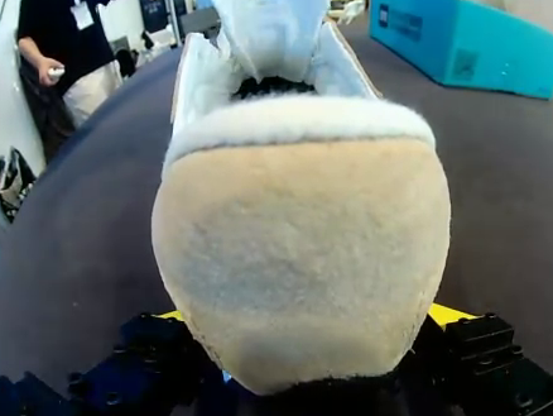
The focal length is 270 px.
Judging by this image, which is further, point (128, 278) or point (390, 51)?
point (390, 51)

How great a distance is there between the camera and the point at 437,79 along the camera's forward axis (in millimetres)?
304

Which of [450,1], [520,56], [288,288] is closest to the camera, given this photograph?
[288,288]

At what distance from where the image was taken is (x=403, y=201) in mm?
47

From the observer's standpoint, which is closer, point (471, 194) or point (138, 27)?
point (471, 194)

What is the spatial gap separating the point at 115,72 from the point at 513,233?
56.14 inches

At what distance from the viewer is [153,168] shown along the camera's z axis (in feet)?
0.80

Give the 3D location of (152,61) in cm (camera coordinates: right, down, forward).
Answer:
(-40.7, -44.6, 67.5)

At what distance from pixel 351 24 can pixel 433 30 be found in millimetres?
535

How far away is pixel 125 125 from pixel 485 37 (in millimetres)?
542

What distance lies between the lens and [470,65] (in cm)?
26.7

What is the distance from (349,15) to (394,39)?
2134 millimetres

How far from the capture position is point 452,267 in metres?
0.13

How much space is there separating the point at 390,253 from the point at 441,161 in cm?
19.3

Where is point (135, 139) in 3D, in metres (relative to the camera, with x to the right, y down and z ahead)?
(-0.183, -0.084, 0.299)

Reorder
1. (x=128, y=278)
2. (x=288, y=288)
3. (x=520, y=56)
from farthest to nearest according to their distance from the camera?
1. (x=520, y=56)
2. (x=128, y=278)
3. (x=288, y=288)

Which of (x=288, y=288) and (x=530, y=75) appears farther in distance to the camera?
(x=530, y=75)

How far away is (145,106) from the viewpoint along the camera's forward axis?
0.38m

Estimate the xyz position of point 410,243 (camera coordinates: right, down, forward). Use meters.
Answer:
(0.027, 0.007, 0.048)

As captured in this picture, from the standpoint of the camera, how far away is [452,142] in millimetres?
210

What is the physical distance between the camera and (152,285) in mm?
155

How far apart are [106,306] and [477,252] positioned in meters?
0.25

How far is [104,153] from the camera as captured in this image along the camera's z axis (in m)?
0.30
